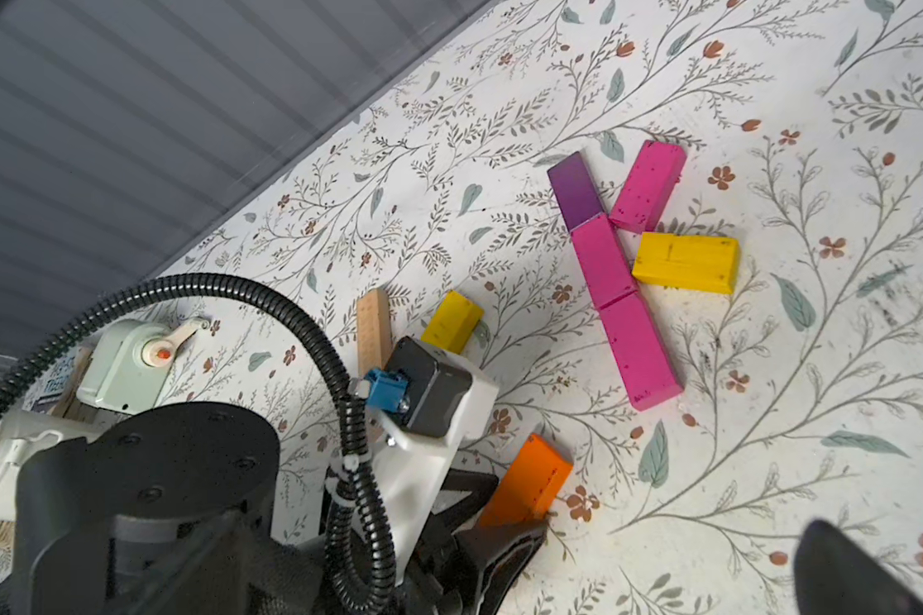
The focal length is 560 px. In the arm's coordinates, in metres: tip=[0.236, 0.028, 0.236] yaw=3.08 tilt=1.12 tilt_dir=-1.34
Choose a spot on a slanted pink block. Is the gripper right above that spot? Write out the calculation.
Slanted pink block: at (599, 250)
Going straight down, the gripper lands at: (772, 603)
Error right in the picture ≈ -0.065 m
Error up in the picture ≈ 0.189 m
Picture right, in the arm's axes = (cos(yaw), sin(yaw)) = (cos(3.08), sin(3.08)) = (-0.998, 0.062)
Picture up, in the arm's axes = (-sin(yaw), cos(yaw)) = (-0.062, -0.998)
Move = error right * picture right + error up * picture up = -0.065 * (-0.998, 0.062) + 0.189 * (-0.062, -0.998) = (0.053, -0.193) m
New position = tip + move = (0.236, 0.028) + (0.053, -0.193) = (0.289, -0.165) m
Length of the move = sqrt(0.053^2 + (-0.193)^2) = 0.200 m
Lined up (within 0.02 m)? 0.200 >= 0.02, so no
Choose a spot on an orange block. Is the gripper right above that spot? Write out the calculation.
Orange block: at (538, 474)
Going straight down, the gripper lands at: (772, 603)
Error right in the picture ≈ -0.115 m
Error up in the picture ≈ 0.061 m
Picture right, in the arm's axes = (cos(yaw), sin(yaw)) = (cos(3.08), sin(3.08)) = (-0.998, 0.062)
Picture up, in the arm's axes = (-sin(yaw), cos(yaw)) = (-0.062, -0.998)
Move = error right * picture right + error up * picture up = -0.115 * (-0.998, 0.062) + 0.061 * (-0.062, -0.998) = (0.111, -0.068) m
New position = tip + move = (0.236, 0.028) + (0.111, -0.068) = (0.347, -0.040) m
Length of the move = sqrt(0.111^2 + (-0.068)^2) = 0.130 m
Lined up (within 0.02 m)? 0.130 >= 0.02, so no
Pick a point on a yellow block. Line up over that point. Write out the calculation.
Yellow block: at (681, 259)
Going straight down, the gripper lands at: (772, 603)
Error right in the picture ≈ -0.012 m
Error up in the picture ≈ 0.167 m
Picture right, in the arm's axes = (cos(yaw), sin(yaw)) = (cos(3.08), sin(3.08)) = (-0.998, 0.062)
Picture up, in the arm's axes = (-sin(yaw), cos(yaw)) = (-0.062, -0.998)
Move = error right * picture right + error up * picture up = -0.012 * (-0.998, 0.062) + 0.167 * (-0.062, -0.998) = (0.002, -0.167) m
New position = tip + move = (0.236, 0.028) + (0.002, -0.167) = (0.238, -0.139) m
Length of the move = sqrt(0.002^2 + (-0.167)^2) = 0.167 m
Lined up before moving (within 0.02 m)? 0.167 >= 0.02, so no
